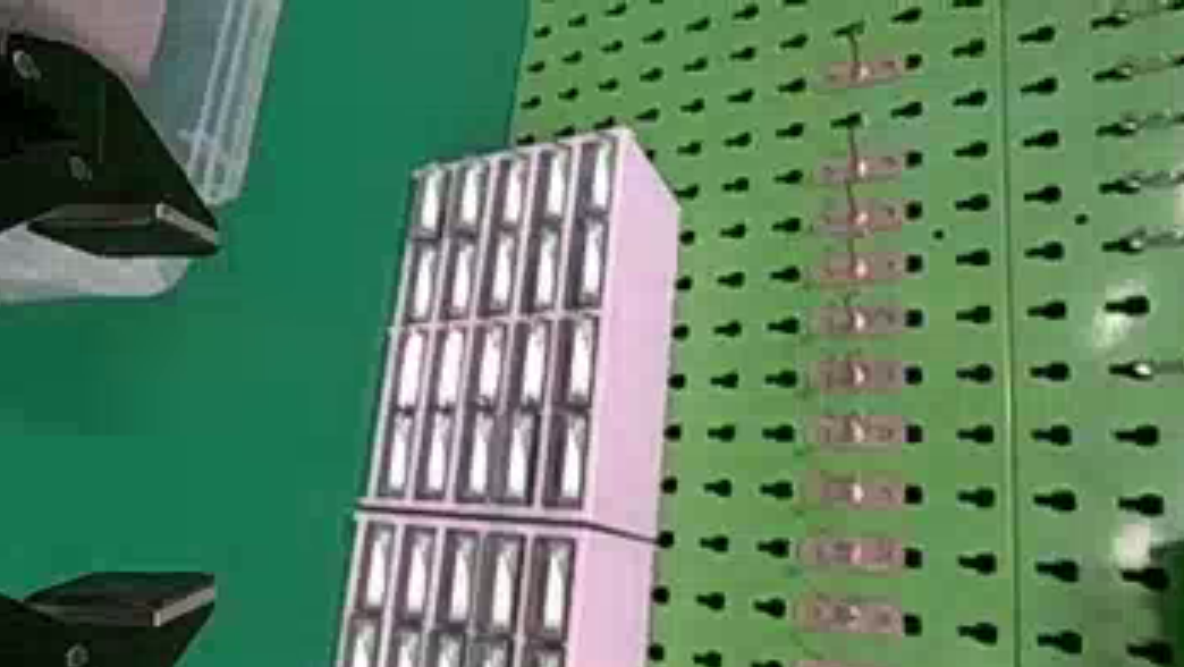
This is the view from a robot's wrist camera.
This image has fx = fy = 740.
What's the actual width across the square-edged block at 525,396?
About 25.2cm
